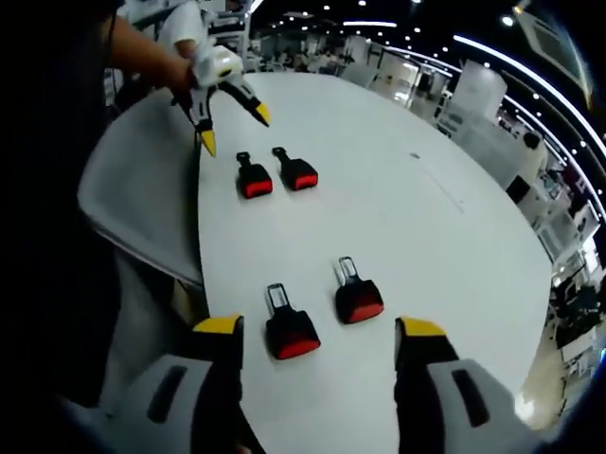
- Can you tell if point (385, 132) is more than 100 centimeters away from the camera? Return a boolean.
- false
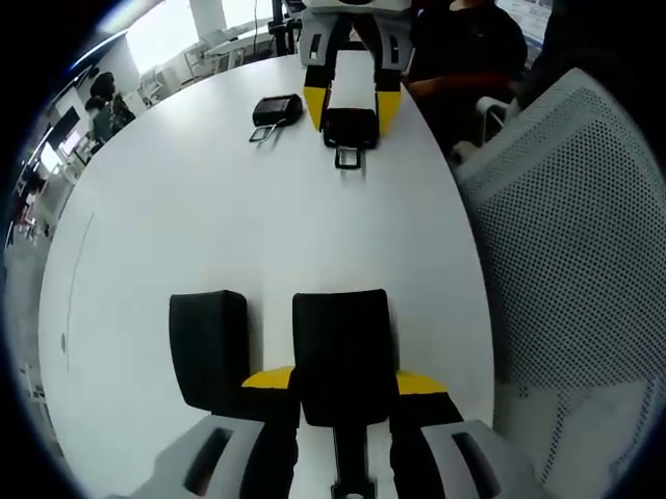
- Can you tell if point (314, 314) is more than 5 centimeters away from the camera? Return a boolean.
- true
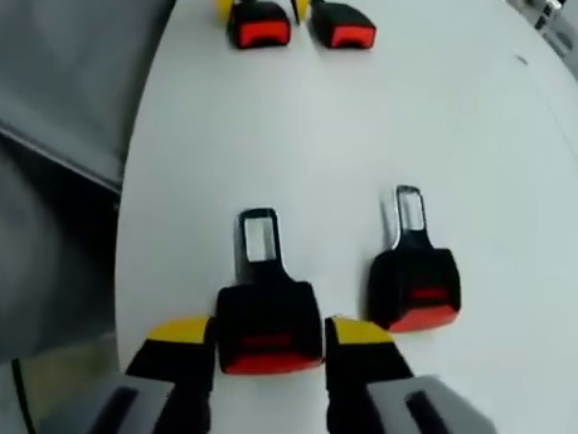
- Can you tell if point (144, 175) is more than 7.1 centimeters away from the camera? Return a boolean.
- true
